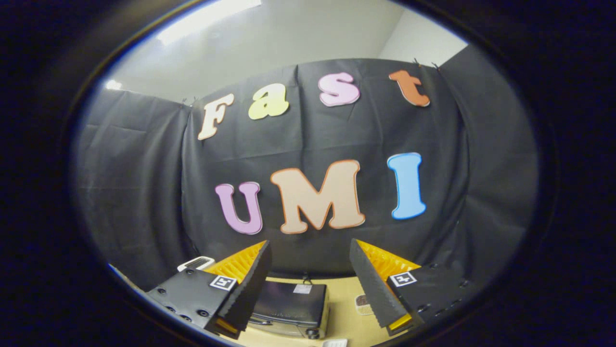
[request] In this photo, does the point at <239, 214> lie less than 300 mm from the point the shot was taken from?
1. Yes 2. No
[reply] 2
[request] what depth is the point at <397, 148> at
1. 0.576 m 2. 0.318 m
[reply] 1
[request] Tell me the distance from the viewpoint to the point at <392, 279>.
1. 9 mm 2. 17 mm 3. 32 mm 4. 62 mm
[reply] 4
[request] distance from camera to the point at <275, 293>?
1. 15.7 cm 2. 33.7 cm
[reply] 2
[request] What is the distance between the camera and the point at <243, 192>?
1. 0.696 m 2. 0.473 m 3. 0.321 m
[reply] 1
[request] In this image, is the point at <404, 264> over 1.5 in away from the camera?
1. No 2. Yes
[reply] 2
